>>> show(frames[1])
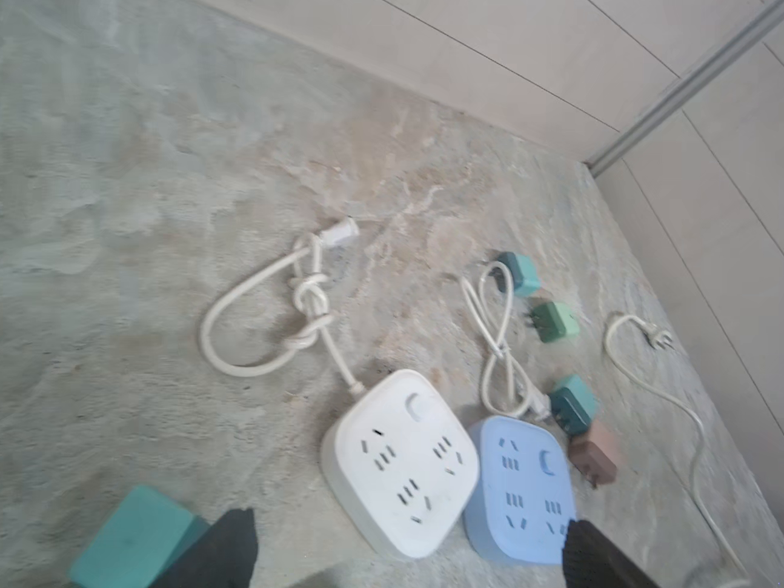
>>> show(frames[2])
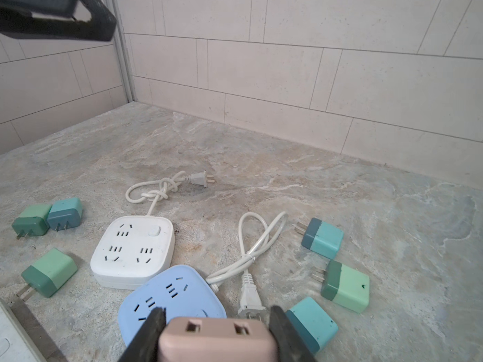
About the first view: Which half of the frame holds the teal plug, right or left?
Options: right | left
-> right
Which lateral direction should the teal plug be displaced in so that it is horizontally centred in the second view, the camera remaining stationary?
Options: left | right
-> left
